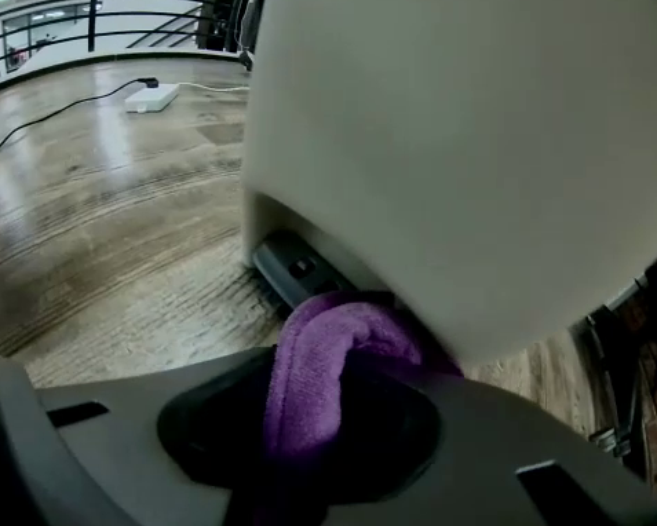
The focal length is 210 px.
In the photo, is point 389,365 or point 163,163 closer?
point 389,365

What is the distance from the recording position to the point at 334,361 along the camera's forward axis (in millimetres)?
78

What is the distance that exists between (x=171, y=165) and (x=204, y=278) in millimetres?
193

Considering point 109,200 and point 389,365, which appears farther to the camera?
point 109,200

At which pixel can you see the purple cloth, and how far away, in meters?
(318,372), 0.076 meters

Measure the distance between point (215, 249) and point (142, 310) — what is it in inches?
3.19

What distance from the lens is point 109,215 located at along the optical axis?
141mm

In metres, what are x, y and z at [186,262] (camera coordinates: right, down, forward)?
(-0.121, 0.001, 0.154)

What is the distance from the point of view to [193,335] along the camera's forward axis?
0.12m

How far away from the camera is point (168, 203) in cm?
18.2

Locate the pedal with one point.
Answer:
(295, 266)

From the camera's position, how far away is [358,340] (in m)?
0.09

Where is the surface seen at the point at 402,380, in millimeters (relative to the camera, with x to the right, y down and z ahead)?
(28, 44, 72)

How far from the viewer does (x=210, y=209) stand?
199 mm

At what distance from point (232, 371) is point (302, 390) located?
28 mm

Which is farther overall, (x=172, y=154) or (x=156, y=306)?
(x=172, y=154)

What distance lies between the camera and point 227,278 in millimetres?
162

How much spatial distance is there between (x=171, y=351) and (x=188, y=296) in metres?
0.04

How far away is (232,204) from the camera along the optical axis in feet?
0.71
